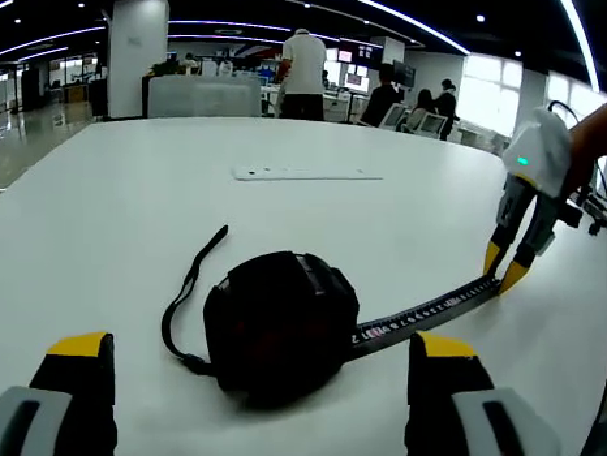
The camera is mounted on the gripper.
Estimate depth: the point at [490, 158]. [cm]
132.3cm
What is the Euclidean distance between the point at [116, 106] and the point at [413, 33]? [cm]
693.2cm
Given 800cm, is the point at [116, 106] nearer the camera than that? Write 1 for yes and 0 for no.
1
